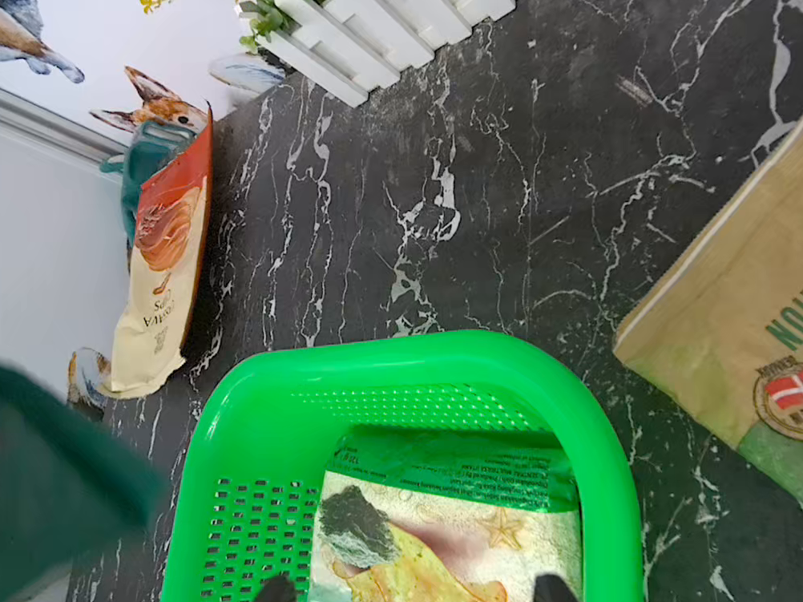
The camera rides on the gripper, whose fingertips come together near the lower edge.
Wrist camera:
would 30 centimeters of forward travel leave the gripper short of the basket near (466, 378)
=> Nope
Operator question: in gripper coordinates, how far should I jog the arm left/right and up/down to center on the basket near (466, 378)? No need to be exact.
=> 2 centimeters to the right and 4 centimeters down
